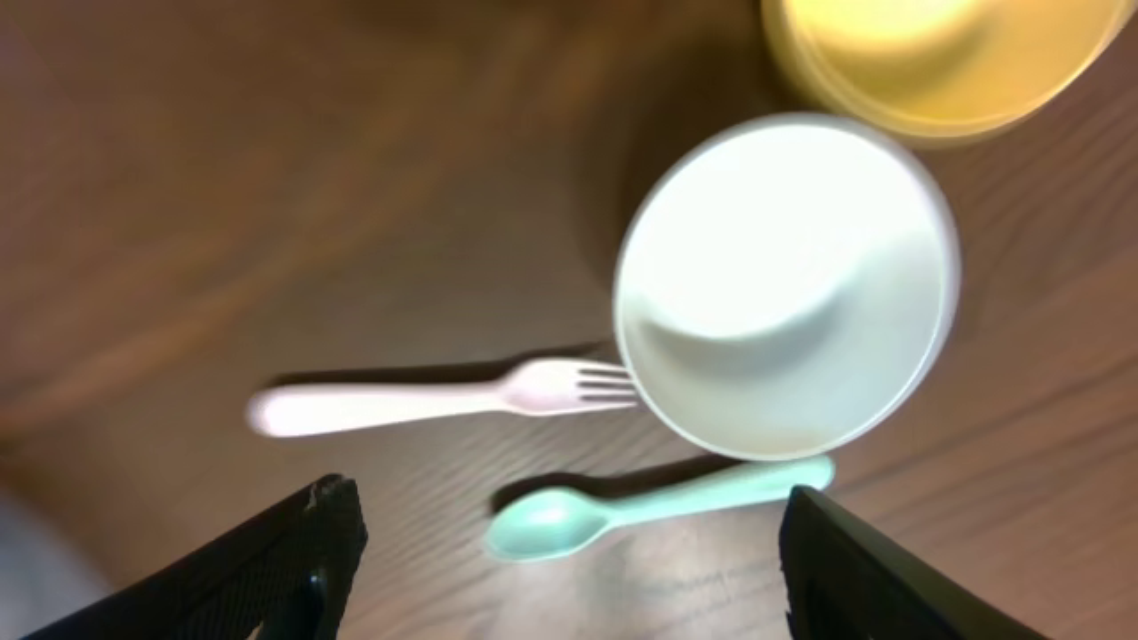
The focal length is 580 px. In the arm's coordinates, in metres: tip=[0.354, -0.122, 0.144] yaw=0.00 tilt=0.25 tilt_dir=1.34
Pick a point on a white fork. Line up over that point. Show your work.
White fork: pixel (555, 384)
Spot straight below the gripper: (543, 334)
Gap right in the picture ≈ 0.005 m
Gap up in the picture ≈ -0.021 m
Picture right, in the arm's axes = (cos(yaw), sin(yaw)) = (cos(0.00), sin(0.00)) = (1.000, 0.000)
Picture up, in the arm's axes = (-sin(yaw), cos(yaw)) = (0.000, 1.000)
Move = gap right × picture right + gap up × picture up = 0.005 × (1.000, 0.000) + (-0.021) × (0.000, 1.000) = (0.005, -0.021) m
Goal = tip + move = (0.354, -0.122) + (0.005, -0.021) = (0.359, -0.143) m
Distance to move = √(0.005² + (-0.021)²) = 0.022 m
Lined up already (within 0.02 m)? 0.022 ≥ 0.02, so no
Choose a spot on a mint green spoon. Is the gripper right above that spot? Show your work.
Mint green spoon: pixel (552, 523)
Spot straight below the gripper: (543, 334)
Gap right in the picture ≈ 0.004 m
Gap up in the picture ≈ -0.086 m
Picture right, in the arm's axes = (cos(yaw), sin(yaw)) = (cos(0.00), sin(0.00)) = (1.000, 0.000)
Picture up, in the arm's axes = (-sin(yaw), cos(yaw)) = (0.000, 1.000)
Move = gap right × picture right + gap up × picture up = 0.004 × (1.000, 0.000) + (-0.086) × (0.000, 1.000) = (0.004, -0.086) m
Goal = tip + move = (0.354, -0.122) + (0.004, -0.086) = (0.358, -0.208) m
Distance to move = √(0.004² + (-0.086)²) = 0.086 m
Lined up (within 0.02 m)? 0.086 ≥ 0.02, so no
